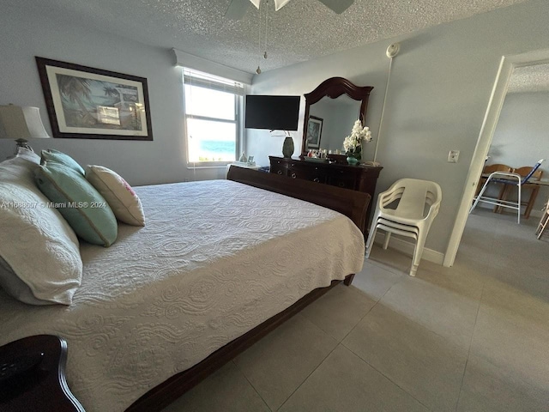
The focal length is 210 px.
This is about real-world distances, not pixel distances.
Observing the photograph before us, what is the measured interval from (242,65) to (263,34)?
1221 millimetres

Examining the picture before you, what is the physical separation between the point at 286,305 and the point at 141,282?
2.44 ft

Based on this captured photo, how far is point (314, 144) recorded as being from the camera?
3180 millimetres

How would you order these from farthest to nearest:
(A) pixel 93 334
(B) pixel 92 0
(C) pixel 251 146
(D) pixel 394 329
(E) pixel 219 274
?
(C) pixel 251 146 → (B) pixel 92 0 → (D) pixel 394 329 → (E) pixel 219 274 → (A) pixel 93 334

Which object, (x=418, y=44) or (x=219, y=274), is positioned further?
(x=418, y=44)

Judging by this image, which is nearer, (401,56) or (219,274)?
(219,274)

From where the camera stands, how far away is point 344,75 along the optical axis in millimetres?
2734

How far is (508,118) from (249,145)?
5228 millimetres

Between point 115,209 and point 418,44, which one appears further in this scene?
point 418,44

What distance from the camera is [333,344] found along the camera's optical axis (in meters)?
1.29

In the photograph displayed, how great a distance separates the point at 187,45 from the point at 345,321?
12.1 ft

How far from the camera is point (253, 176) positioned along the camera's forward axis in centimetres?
237

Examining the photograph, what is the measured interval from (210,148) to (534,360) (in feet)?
14.1

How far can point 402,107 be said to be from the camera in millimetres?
2330

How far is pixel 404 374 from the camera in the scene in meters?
1.13

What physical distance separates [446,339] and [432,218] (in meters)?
1.08

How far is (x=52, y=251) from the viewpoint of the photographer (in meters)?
0.65

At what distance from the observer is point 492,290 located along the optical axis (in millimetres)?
1838

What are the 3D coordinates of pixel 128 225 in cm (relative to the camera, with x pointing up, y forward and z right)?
(-11, 118, -83)

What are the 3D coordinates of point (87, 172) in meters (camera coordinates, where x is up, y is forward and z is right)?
(0.18, 1.12, -1.01)

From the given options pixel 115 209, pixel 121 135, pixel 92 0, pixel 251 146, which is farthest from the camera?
pixel 251 146

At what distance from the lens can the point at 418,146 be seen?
228 centimetres

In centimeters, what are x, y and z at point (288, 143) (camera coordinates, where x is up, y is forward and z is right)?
(93, 311, 21)
